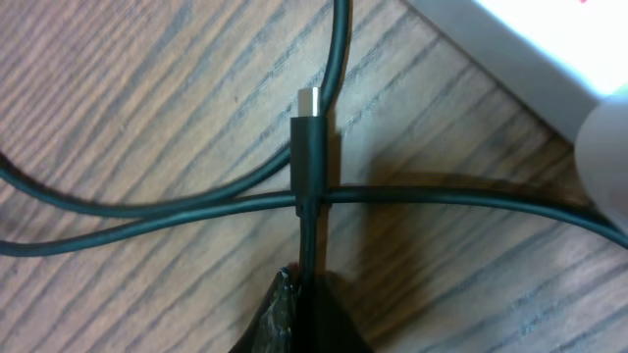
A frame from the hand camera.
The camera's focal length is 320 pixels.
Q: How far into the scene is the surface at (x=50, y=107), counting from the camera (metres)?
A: 0.117
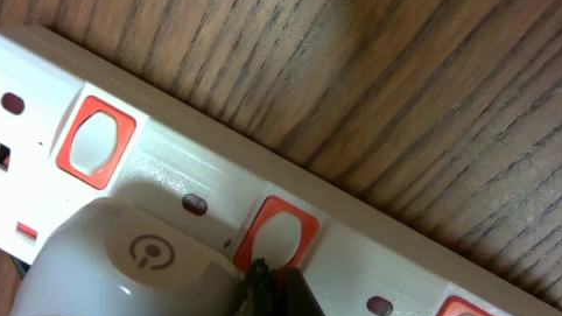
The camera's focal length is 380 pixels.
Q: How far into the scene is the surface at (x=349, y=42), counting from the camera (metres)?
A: 0.098
